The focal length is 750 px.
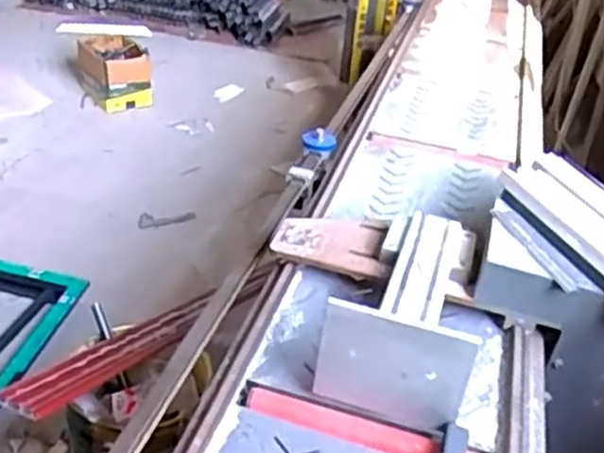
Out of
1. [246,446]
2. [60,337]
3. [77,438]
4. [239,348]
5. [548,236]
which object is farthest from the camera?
[60,337]

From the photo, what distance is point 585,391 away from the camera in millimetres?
1196

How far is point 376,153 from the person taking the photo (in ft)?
5.555

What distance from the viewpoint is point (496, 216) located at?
126.1 centimetres

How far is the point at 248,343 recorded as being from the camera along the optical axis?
105.4cm

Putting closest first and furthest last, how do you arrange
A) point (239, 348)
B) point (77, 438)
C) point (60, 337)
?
point (239, 348)
point (77, 438)
point (60, 337)

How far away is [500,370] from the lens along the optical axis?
3.602ft

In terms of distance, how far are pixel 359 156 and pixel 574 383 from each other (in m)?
0.688

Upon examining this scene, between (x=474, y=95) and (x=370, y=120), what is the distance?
0.388m

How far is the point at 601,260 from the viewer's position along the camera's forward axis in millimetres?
1128

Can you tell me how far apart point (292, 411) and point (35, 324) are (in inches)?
50.44

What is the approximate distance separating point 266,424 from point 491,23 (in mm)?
2071

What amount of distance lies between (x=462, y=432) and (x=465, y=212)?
666 mm

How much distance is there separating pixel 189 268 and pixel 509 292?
1.693 metres

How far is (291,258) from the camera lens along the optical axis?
1223 millimetres

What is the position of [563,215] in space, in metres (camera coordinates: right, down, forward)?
(0.422, -0.019, 1.255)

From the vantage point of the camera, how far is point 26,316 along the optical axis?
2049mm

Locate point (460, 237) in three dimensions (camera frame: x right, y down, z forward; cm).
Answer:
(25.9, 1.8, 125.6)

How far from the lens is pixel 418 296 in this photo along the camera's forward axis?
1.066 meters

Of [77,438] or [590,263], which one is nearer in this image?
[590,263]

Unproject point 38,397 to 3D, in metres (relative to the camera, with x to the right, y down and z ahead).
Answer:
(-0.426, 0.277, 1.192)

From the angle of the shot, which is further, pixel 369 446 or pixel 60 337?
pixel 60 337

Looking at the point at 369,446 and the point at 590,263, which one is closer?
the point at 369,446
